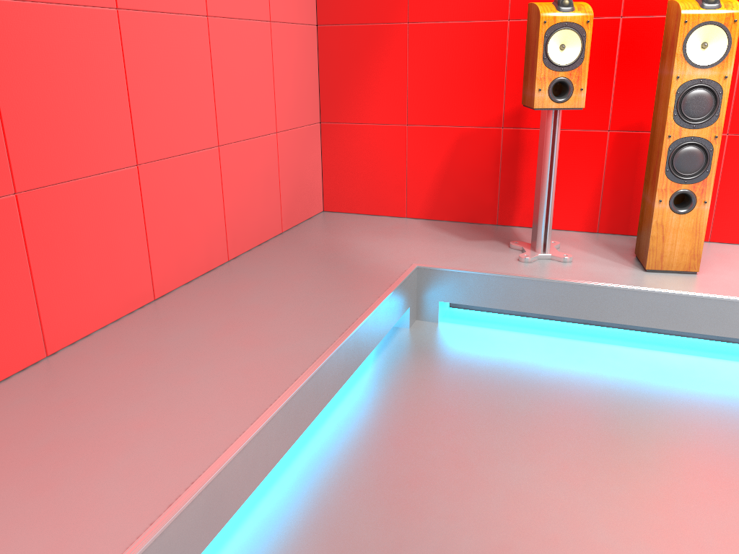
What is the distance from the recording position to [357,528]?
1.58 m

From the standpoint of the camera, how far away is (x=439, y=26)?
3.15 m

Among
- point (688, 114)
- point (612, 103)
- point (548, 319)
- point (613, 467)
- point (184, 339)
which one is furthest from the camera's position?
point (612, 103)

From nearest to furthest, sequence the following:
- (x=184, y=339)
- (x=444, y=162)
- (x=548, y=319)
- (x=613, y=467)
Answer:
(x=613, y=467) < (x=184, y=339) < (x=548, y=319) < (x=444, y=162)

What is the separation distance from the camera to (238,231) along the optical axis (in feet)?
9.39

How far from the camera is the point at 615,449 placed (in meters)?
1.88

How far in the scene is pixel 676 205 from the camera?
8.47ft

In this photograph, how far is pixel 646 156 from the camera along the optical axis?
3002 mm

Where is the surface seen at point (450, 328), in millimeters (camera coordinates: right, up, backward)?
(345, -219, -2719)

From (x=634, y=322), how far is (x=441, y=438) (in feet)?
3.35

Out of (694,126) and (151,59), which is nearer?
(151,59)

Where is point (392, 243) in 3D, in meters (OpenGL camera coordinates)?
(0.11, 0.16, -3.06)

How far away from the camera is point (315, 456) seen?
6.11 feet

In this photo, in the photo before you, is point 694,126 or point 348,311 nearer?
point 348,311

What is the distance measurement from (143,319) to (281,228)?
1.15 meters

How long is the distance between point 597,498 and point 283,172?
214 centimetres

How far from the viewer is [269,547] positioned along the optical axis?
152cm

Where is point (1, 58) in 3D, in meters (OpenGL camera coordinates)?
(-0.97, 0.58, -1.68)

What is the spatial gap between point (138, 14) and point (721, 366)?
2.41m

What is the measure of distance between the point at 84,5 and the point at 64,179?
0.52 m

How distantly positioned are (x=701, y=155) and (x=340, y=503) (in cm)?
186

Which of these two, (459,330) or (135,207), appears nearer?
(135,207)

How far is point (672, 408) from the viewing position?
209cm
